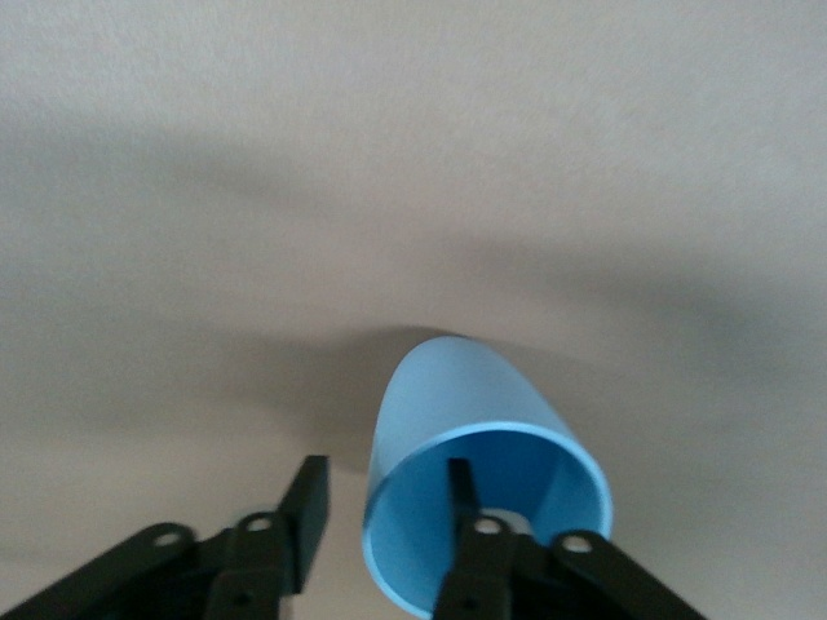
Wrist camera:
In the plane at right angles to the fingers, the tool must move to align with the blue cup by 22 millimeters to the right and 35 millimeters up.
